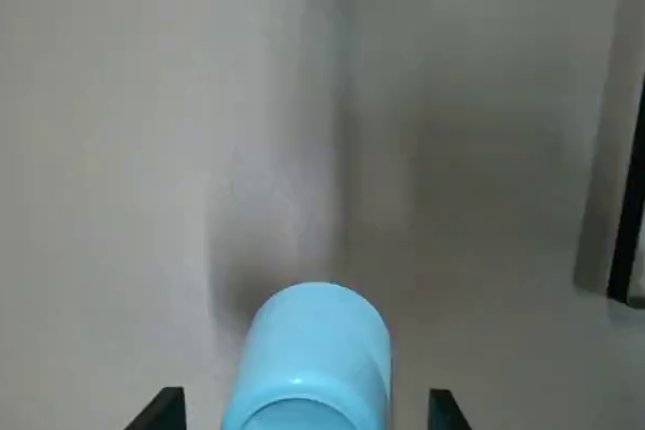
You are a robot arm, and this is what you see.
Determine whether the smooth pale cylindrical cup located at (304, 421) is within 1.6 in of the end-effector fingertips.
Yes
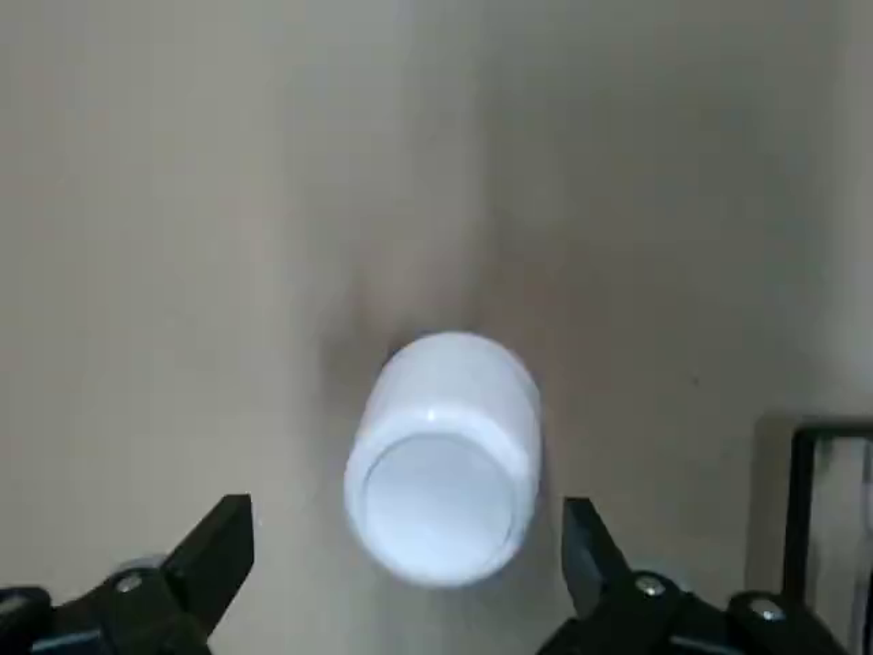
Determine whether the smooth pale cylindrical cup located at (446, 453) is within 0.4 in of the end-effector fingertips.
No
